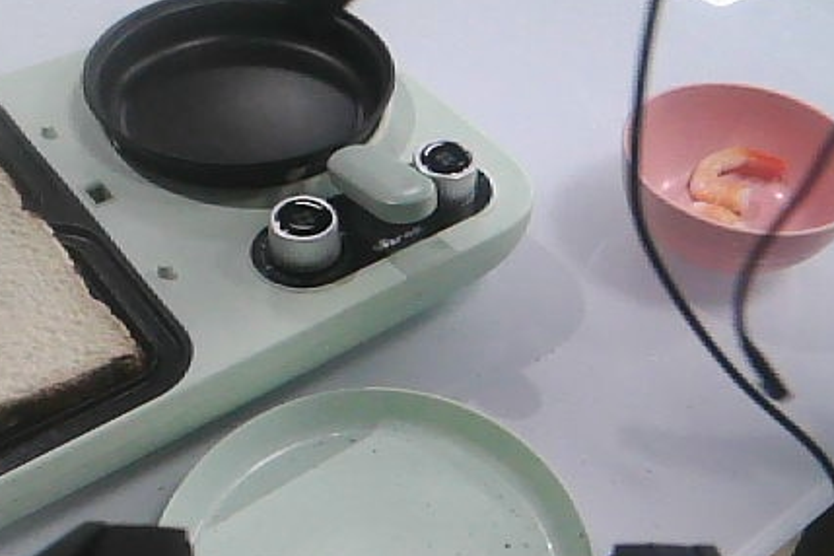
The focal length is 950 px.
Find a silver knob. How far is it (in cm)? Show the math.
Pixel: (304, 234)
Edges: (305, 197), (305, 273)
Span in the image = 273 - 197 = 76 px
True span ≈ 3.7 cm
Depth = focal length × true span / span in the image = 950 × 3.7 / 76 = 46.2 cm
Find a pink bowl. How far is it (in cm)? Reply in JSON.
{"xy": [693, 121], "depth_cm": 56.8}
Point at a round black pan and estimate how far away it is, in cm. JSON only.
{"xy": [218, 88], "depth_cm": 54.4}
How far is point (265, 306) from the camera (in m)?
0.432
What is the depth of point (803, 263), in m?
0.550
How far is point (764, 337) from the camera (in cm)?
51.3
